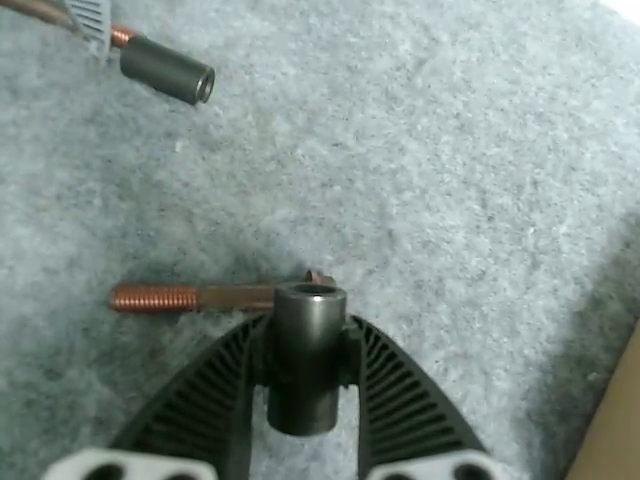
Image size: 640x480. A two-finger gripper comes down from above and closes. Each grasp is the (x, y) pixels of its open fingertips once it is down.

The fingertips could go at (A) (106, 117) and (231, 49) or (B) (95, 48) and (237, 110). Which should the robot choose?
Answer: A

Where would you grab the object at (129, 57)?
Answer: [[145, 108], [188, 50]]

